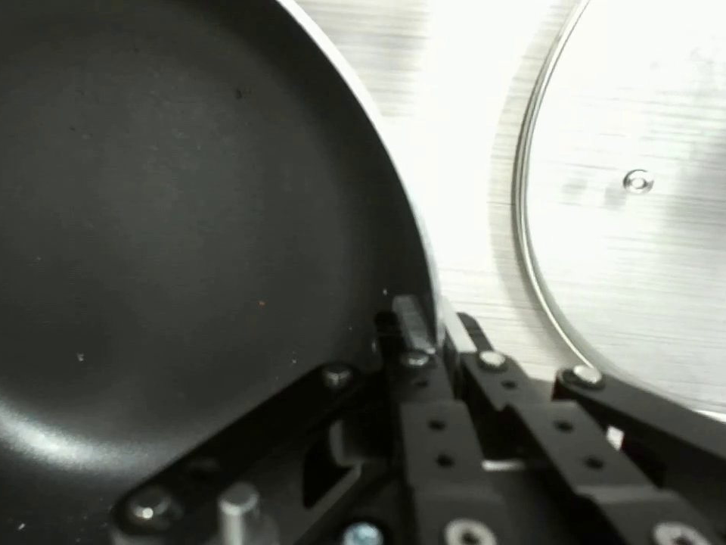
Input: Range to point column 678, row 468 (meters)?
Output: Approximately 0.109m.
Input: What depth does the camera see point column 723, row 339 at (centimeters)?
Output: Approximately 26.4cm.
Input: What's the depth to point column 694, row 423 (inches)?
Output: Point column 694, row 423 sits about 4.4in away.
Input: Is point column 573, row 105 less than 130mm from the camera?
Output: Nope.
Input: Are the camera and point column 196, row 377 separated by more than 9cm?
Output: Yep.
